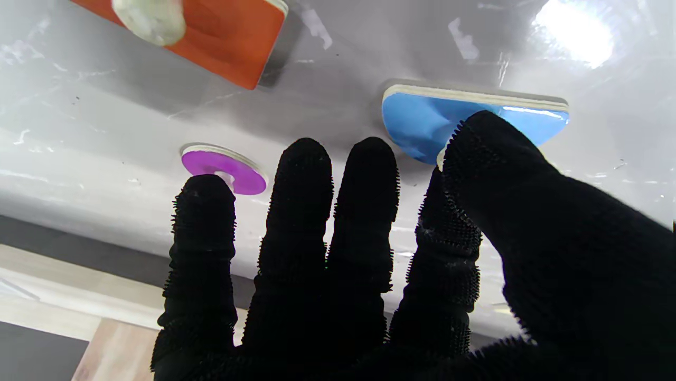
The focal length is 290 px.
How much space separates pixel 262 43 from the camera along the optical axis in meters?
0.07

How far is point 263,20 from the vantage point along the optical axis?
0.07 m

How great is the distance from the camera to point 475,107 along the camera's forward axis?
0.09 meters

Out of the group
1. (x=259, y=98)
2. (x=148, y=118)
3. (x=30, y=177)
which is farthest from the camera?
(x=30, y=177)

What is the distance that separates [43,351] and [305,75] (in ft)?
1.91

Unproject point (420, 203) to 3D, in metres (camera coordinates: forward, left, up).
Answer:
(0.141, -0.042, -0.005)

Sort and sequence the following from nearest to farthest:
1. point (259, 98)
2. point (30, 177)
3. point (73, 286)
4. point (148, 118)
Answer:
point (259, 98)
point (148, 118)
point (30, 177)
point (73, 286)

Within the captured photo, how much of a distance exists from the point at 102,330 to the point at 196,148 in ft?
1.60

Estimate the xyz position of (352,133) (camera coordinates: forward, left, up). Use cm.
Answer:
(10.5, -0.7, 2.2)

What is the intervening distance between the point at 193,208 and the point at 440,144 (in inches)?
3.61

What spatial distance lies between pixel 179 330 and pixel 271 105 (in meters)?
0.08

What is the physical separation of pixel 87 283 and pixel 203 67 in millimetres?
538

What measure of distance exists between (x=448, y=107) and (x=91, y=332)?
58.6cm

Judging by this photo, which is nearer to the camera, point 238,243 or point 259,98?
point 259,98

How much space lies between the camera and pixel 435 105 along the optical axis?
0.286 ft

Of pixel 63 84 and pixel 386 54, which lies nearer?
pixel 386 54

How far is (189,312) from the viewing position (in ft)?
0.34

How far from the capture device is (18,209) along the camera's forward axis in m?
0.37

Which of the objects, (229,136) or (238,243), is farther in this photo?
(238,243)

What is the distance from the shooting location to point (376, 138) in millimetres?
98

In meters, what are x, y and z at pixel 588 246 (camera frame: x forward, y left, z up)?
(0.046, -0.041, -0.009)

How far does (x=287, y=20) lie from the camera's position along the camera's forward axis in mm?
71

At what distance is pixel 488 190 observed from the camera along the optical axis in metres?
0.07
